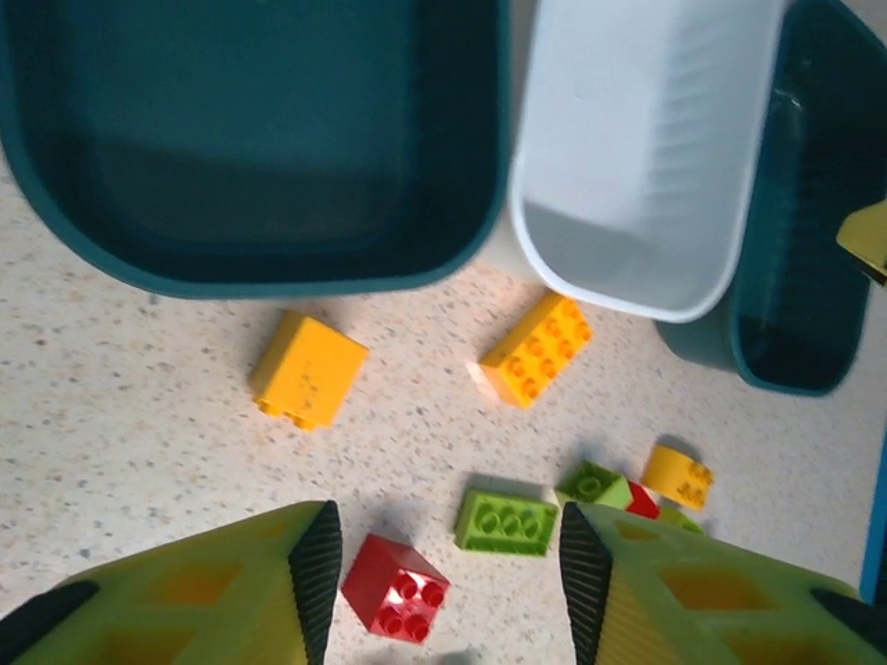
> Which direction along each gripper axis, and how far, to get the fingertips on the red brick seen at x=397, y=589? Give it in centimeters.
left: 2.4; down: 14.2; forward: 9.6
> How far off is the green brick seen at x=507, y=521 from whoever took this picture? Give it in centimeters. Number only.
31.3
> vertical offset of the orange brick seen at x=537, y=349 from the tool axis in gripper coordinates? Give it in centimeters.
down: 7.0
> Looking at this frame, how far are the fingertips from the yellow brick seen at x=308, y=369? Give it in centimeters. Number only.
14.0
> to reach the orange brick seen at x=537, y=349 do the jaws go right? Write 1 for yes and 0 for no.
1
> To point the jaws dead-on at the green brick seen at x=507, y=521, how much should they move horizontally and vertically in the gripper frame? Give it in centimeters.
right: 3.3; down: 16.8
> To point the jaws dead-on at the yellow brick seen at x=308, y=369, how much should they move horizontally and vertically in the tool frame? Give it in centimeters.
left: 5.8; down: 4.0
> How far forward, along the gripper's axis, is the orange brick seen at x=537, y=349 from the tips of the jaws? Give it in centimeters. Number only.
19.2
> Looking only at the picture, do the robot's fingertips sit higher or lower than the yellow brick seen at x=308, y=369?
lower
